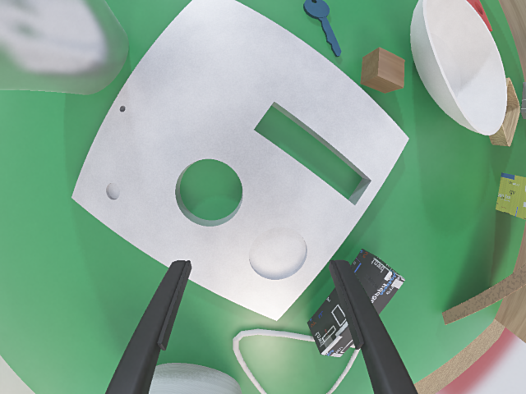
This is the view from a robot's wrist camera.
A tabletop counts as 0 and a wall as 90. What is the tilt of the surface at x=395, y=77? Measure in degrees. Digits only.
0
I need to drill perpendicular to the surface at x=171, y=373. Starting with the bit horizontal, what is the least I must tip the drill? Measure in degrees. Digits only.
8
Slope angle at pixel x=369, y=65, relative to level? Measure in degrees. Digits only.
90
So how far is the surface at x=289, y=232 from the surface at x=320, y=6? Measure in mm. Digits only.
157
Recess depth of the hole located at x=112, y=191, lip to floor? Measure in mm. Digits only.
3
